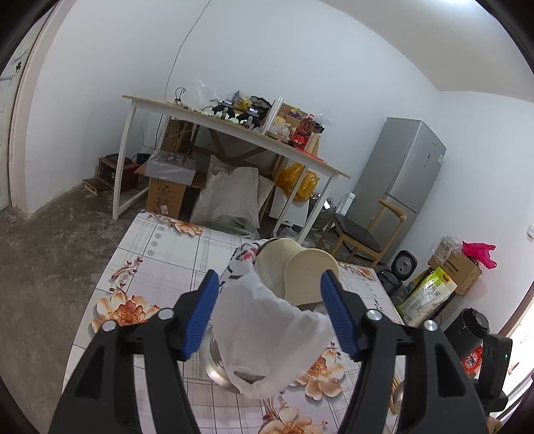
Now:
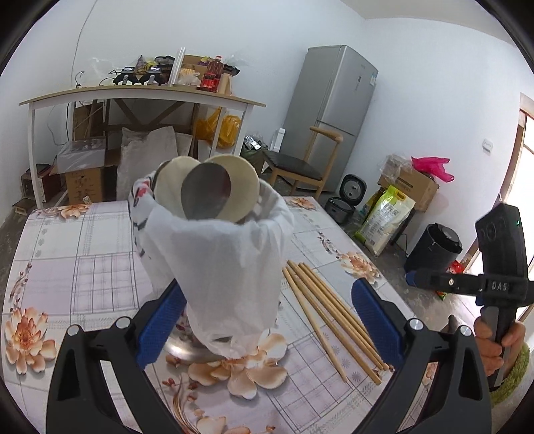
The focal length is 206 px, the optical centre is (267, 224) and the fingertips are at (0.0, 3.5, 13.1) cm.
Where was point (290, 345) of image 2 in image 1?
[346, 372]
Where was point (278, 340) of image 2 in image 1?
[339, 367]
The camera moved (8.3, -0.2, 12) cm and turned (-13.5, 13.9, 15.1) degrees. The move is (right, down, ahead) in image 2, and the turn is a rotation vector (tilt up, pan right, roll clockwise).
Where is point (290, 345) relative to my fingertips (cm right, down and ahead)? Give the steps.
Match in image 1: (346, 372)
Lens distortion: too large to triangulate
Depth by eye ≈ 21.6 cm
Right of the camera ≈ 2.8 cm
Down from the camera ≈ 14.5 cm
Offset = (right, down, depth) - fingertips = (2.8, 14.5, 21.6) - (0.0, 3.5, 13.1) = (2.8, 11.0, 8.5) cm
Would the fingertips close on that exact spot? no
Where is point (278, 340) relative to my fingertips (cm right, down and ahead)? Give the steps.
Match in image 1: (339, 367)
Lens distortion: too large to triangulate
Depth by eye ≈ 21.9 cm
Right of the camera ≈ 1.3 cm
Down from the camera ≈ 13.9 cm
Offset = (right, down, depth) - fingertips = (1.3, 13.9, 21.9) - (0.0, 3.5, 13.1) = (1.3, 10.4, 8.8) cm
Would the fingertips close on that exact spot? no
